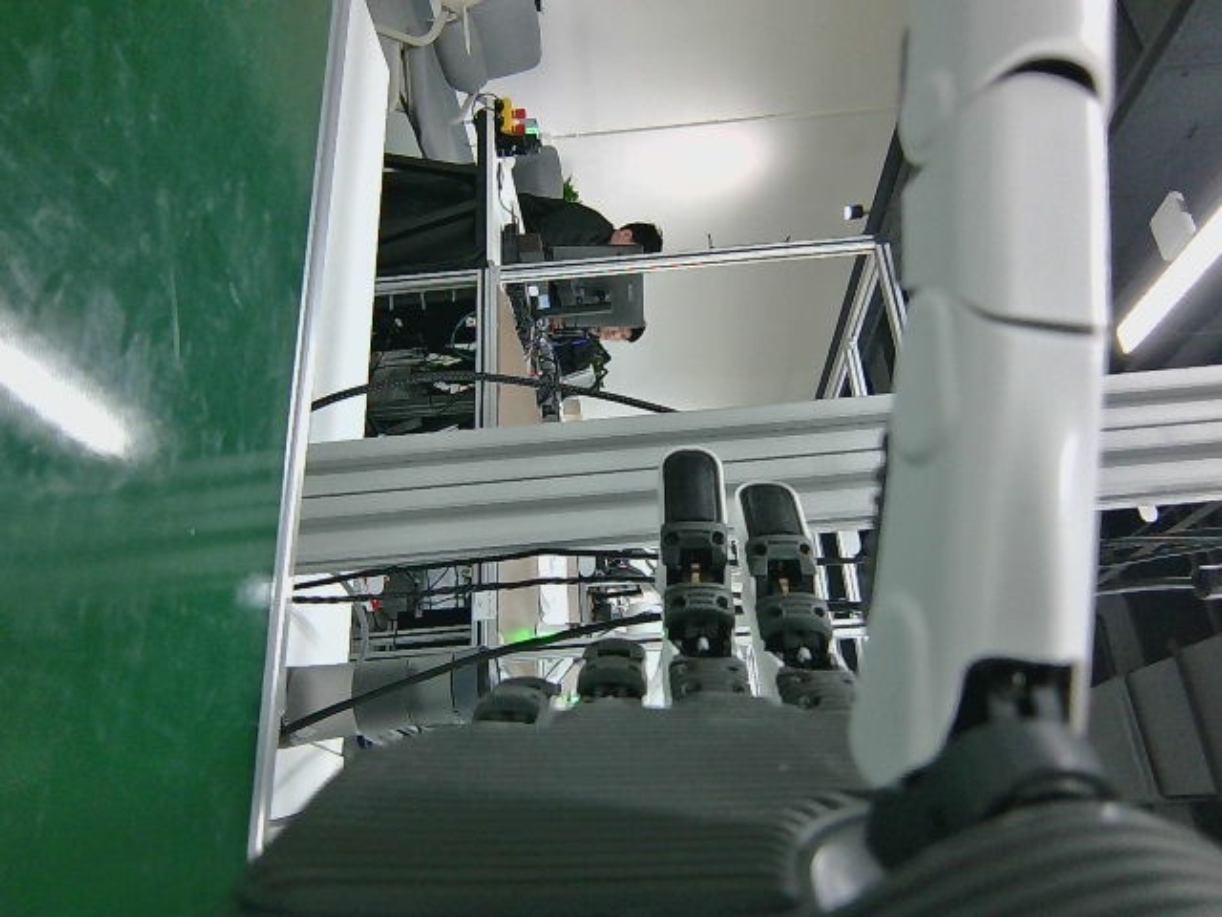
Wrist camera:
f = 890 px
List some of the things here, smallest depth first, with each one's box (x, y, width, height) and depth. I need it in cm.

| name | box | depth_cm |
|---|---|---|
| ceiling light | [0, 336, 134, 122] | 17.8 |
| silver aluminum frame | [298, 367, 924, 204] | 43.6 |

